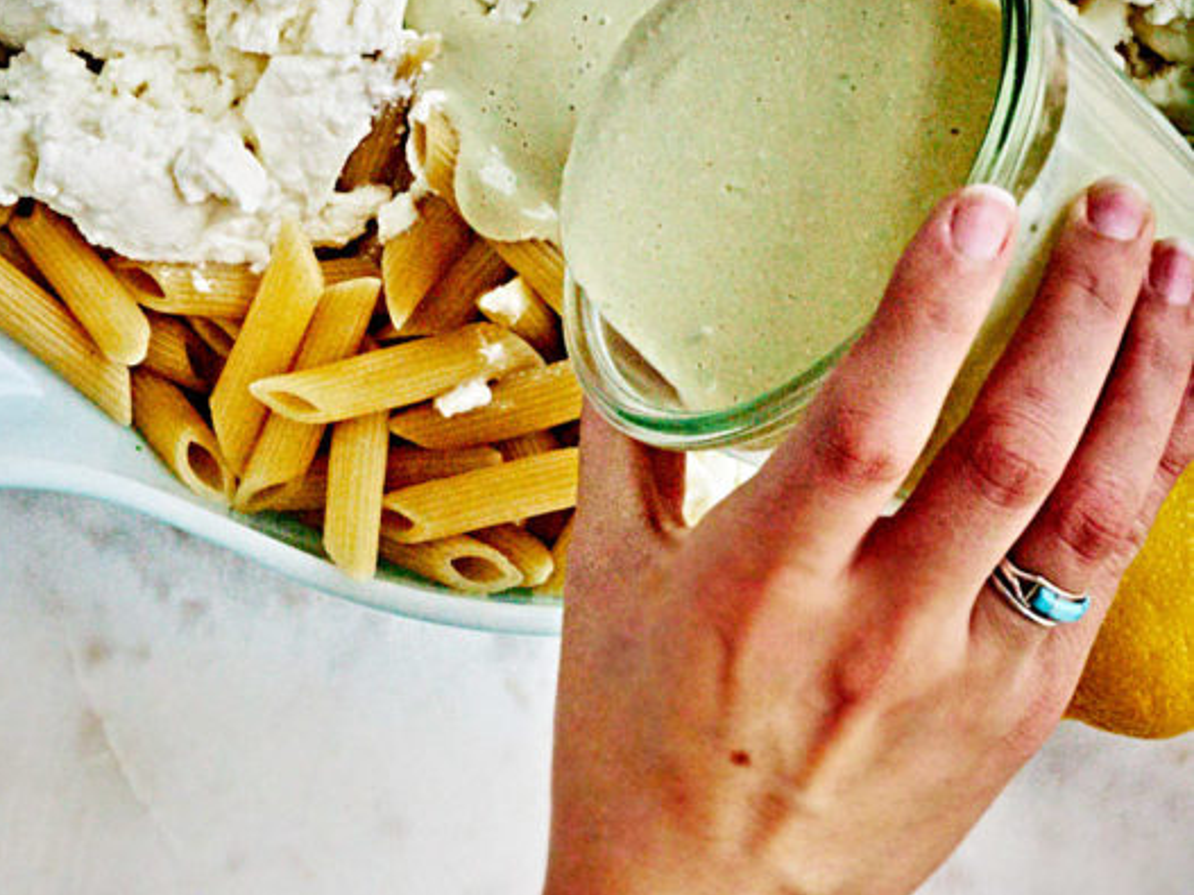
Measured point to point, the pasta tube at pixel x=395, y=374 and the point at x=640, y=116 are 10 centimetres apart.
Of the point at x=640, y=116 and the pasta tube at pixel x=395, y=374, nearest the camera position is the point at x=640, y=116.
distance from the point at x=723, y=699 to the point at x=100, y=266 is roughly 16 centimetres
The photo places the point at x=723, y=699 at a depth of 36 centimetres.
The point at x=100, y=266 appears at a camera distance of 46 centimetres.
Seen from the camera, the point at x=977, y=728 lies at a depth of 36 centimetres.
